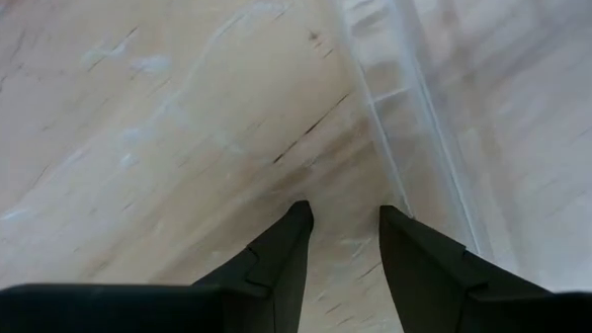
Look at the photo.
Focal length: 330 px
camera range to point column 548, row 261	4.3 inches
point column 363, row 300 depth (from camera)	4.5 inches
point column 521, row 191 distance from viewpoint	4.2 inches
